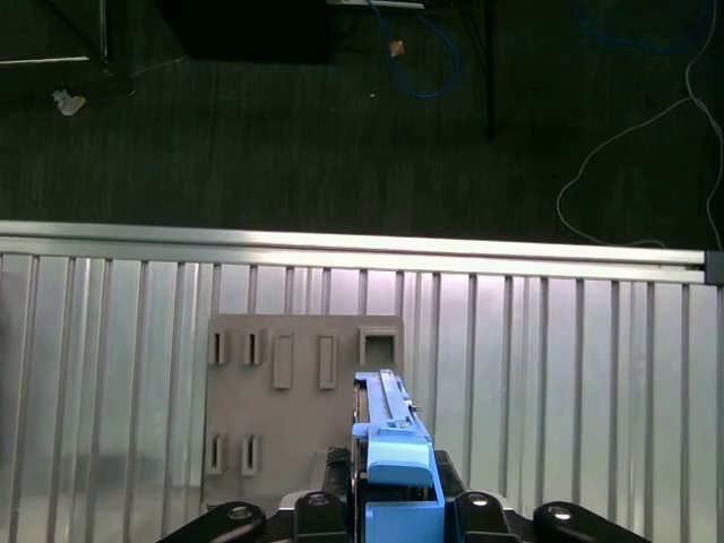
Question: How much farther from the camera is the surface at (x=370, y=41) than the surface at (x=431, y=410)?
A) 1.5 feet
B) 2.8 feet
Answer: B

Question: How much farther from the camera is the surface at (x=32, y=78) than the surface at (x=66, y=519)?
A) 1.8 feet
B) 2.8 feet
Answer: B

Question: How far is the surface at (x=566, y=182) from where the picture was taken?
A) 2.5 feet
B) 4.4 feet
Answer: B

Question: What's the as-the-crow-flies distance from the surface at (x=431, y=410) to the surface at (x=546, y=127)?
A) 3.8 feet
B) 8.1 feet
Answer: A

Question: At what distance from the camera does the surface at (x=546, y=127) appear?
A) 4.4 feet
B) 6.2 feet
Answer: A

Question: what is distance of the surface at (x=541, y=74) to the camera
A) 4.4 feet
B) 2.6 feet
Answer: A

